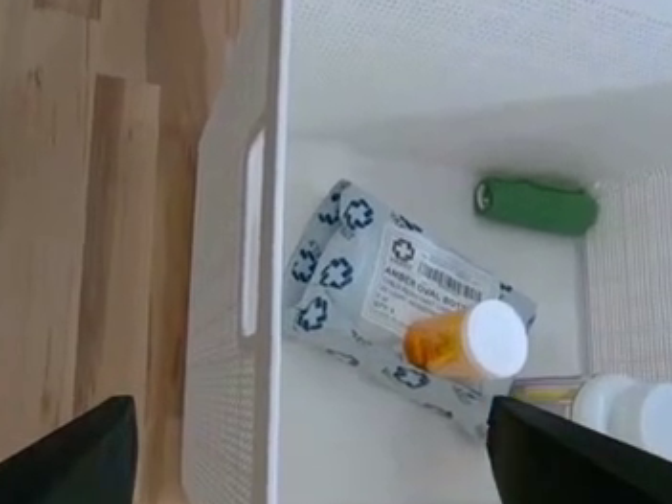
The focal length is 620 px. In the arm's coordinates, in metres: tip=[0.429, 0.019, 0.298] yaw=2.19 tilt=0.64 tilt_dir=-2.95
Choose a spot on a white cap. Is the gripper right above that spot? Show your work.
White cap: pixel (468, 338)
Going straight down, the gripper lands at: (140, 437)
Offset right in the image ~ 0.169 m
Offset up in the image ~ 0.056 m
Image right, in the arm's axes = (cos(yaw), sin(yaw)) = (cos(2.19), sin(2.19)) = (-0.580, 0.814)
Image up, in the arm's axes = (-sin(yaw), cos(yaw)) = (-0.814, -0.580)
Move = offset right * image right + offset up * image up = 0.169 * (-0.580, 0.814) + 0.056 * (-0.814, -0.580) = (-0.144, 0.105) m
New position = tip + move = (0.429, 0.019) + (-0.144, 0.105) = (0.285, 0.124) m
Distance to move = sqrt((-0.144)**2 + 0.105**2) = 0.178 m
Lined up (within 0.02 m)? 0.178 >= 0.02, so no
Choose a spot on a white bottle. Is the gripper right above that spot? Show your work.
White bottle: pixel (636, 418)
Going straight down, the gripper lands at: (140, 437)
Offset right in the image ~ 0.275 m
Offset up in the image ~ 0.012 m
Image right, in the arm's axes = (cos(yaw), sin(yaw)) = (cos(2.19), sin(2.19)) = (-0.580, 0.814)
Image up, in the arm's axes = (-sin(yaw), cos(yaw)) = (-0.814, -0.580)
Move = offset right * image right + offset up * image up = 0.275 * (-0.580, 0.814) + 0.012 * (-0.814, -0.580) = (-0.169, 0.217) m
New position = tip + move = (0.429, 0.019) + (-0.169, 0.217) = (0.260, 0.236) m
Distance to move = sqrt((-0.169)**2 + 0.217**2) = 0.275 m
Lined up (within 0.02 m)? 0.275 >= 0.02, so no
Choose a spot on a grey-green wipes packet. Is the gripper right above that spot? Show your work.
Grey-green wipes packet: pixel (378, 284)
Going straight down, the gripper lands at: (140, 437)
Offset right in the image ~ 0.147 m
Offset up in the image ~ 0.101 m
Image right, in the arm's axes = (cos(yaw), sin(yaw)) = (cos(2.19), sin(2.19)) = (-0.580, 0.814)
Image up, in the arm's axes = (-sin(yaw), cos(yaw)) = (-0.814, -0.580)
Move = offset right * image right + offset up * image up = 0.147 * (-0.580, 0.814) + 0.101 * (-0.814, -0.580) = (-0.167, 0.061) m
New position = tip + move = (0.429, 0.019) + (-0.167, 0.061) = (0.262, 0.080) m
Distance to move = sqrt((-0.167)**2 + 0.061**2) = 0.178 m
Lined up (within 0.02 m)? 0.178 >= 0.02, so no
